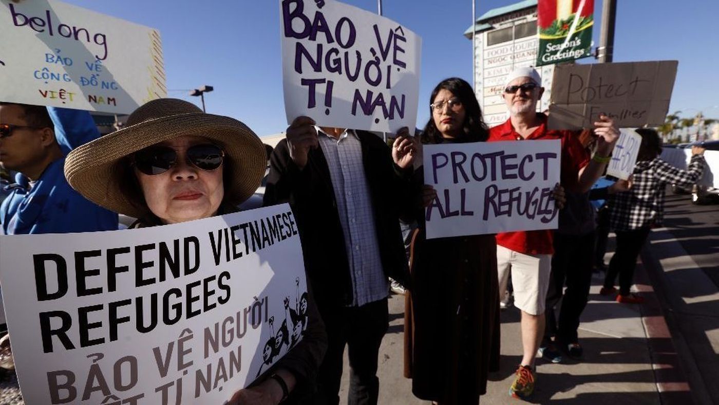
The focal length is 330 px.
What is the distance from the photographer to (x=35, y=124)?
1746 mm

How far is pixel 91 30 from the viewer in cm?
198

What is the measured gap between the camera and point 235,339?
0.90 m

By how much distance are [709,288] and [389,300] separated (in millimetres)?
4218

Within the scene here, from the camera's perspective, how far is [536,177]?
2.01 meters

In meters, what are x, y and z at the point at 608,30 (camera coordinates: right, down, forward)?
(3.25, -2.24, 4.27)

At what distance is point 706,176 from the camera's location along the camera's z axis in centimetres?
918

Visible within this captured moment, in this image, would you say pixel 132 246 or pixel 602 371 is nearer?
pixel 132 246

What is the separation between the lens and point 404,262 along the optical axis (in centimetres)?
187

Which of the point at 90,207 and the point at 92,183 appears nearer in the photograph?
the point at 92,183

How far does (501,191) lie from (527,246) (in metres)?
0.46

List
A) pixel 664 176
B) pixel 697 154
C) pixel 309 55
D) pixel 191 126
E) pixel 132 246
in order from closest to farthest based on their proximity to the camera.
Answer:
1. pixel 132 246
2. pixel 191 126
3. pixel 309 55
4. pixel 664 176
5. pixel 697 154

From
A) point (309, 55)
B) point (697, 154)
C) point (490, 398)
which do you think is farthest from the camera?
point (697, 154)

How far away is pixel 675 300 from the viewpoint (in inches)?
157

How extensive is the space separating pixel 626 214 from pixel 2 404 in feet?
17.5

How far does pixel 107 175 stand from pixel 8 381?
1.87 meters

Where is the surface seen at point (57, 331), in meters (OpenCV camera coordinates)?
(-0.61, 0.26, 0.66)

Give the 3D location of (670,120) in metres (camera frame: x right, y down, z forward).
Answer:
(37.30, -9.81, 39.28)

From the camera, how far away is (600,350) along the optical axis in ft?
9.49

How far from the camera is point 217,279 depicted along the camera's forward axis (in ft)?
2.85

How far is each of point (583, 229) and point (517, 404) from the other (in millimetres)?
1468

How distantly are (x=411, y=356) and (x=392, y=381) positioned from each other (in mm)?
602

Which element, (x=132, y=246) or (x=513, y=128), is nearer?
(x=132, y=246)
